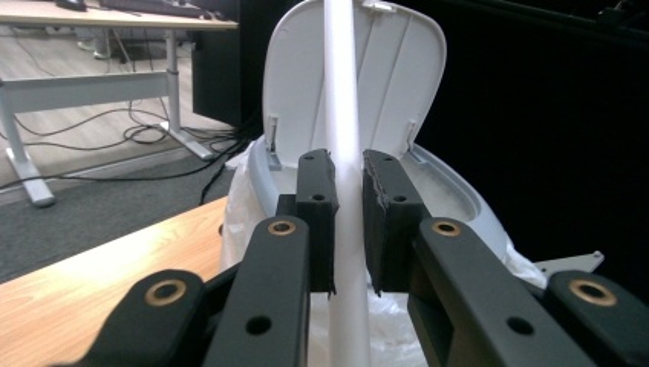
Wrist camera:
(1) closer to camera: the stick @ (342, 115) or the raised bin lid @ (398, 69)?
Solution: Closer: the stick
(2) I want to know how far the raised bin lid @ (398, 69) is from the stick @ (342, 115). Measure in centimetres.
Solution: 21.5 centimetres or so.
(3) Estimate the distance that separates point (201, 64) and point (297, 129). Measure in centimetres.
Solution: The distance is about 185.5 centimetres.
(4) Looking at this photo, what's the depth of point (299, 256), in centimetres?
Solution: Point (299, 256) sits about 6.4 centimetres away.
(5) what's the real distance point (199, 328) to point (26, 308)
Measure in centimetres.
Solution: approx 46.7 centimetres
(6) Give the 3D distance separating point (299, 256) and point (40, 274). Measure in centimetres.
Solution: Around 50.9 centimetres, point to point.
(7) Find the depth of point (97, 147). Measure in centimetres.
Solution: The camera is 175.4 centimetres from point (97, 147).
